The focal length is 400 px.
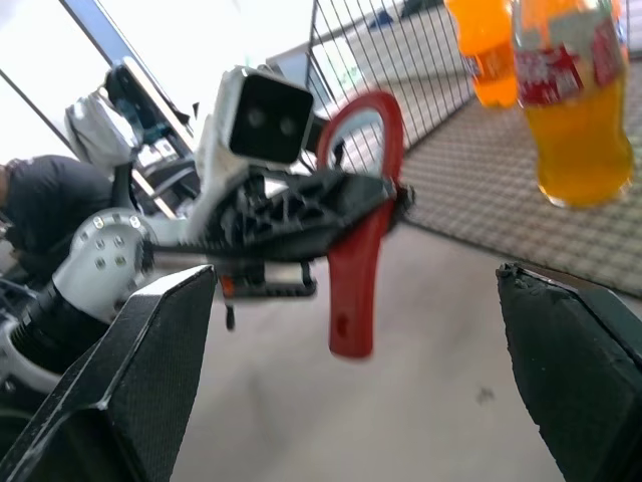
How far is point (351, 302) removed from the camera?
0.454 feet

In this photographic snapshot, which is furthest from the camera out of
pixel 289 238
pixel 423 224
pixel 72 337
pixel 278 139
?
pixel 423 224

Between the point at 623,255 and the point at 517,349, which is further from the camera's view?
the point at 623,255

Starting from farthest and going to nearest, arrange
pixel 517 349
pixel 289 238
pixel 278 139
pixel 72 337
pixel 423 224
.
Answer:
pixel 423 224 → pixel 72 337 → pixel 278 139 → pixel 289 238 → pixel 517 349

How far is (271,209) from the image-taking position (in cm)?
16.5

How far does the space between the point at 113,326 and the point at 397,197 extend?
0.318 feet

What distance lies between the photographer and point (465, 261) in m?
0.276

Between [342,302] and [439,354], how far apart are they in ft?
0.385

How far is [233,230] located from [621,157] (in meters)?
0.231

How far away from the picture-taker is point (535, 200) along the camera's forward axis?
284mm

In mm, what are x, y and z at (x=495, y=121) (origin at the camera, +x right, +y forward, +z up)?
(180, 396, 119)

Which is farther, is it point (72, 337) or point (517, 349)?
point (72, 337)

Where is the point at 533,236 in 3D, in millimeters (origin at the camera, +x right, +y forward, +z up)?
(143, 260, 2)

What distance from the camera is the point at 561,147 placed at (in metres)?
0.241

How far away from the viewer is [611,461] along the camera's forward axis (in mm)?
61

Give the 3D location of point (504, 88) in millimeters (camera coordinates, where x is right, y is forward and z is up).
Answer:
(185, 388, 149)

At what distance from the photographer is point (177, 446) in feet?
0.245

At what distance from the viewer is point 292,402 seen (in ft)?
0.845

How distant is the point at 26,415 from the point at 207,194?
0.180 m

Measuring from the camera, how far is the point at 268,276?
0.184 meters

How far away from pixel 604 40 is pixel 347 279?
194mm

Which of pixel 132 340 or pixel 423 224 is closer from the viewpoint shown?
pixel 132 340

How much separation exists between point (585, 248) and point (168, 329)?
24.7 centimetres
